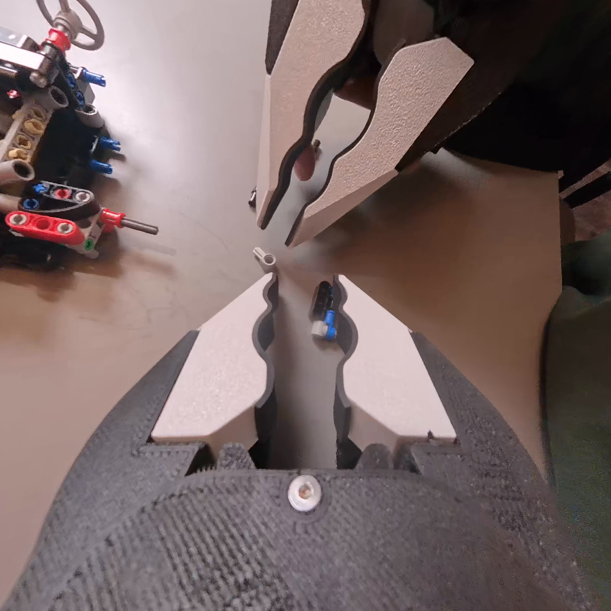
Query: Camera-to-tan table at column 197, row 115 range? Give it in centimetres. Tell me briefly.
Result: About 17.6 cm from the camera.
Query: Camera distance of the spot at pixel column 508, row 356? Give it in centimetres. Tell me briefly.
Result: 19.2 cm from the camera.
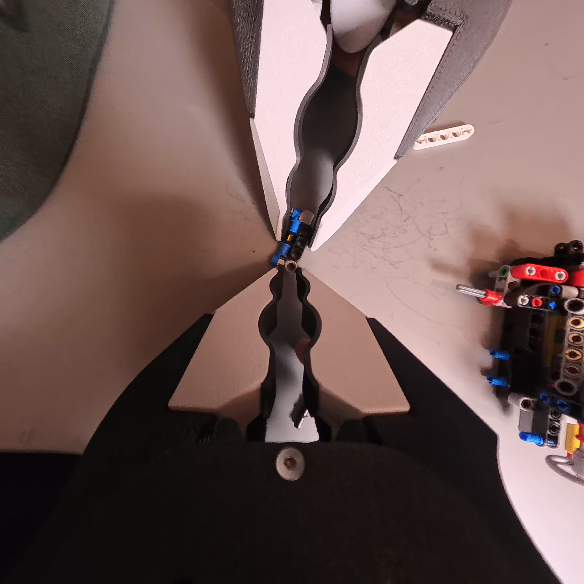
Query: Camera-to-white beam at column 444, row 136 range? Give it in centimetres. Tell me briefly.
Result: About 16.0 cm from the camera.
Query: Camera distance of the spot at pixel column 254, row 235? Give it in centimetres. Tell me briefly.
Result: 15.8 cm from the camera.
